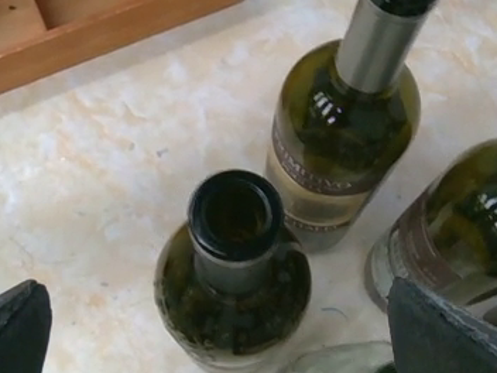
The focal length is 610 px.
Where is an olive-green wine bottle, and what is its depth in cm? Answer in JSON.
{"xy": [348, 110], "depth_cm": 28.7}
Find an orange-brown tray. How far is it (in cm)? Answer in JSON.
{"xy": [33, 2], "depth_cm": 49.1}
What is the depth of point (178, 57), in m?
0.531
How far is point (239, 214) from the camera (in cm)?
18.9
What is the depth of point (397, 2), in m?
0.217
